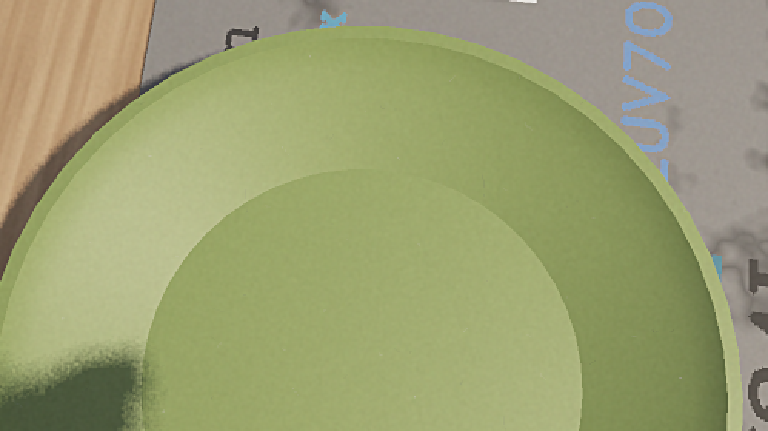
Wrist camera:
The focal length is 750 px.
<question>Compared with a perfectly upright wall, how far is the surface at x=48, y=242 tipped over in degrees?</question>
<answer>45°</answer>
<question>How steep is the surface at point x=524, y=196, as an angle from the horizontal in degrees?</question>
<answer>29°</answer>
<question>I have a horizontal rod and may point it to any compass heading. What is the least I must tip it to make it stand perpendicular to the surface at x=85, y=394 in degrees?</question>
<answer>60°</answer>
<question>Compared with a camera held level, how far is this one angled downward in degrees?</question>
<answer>73°</answer>
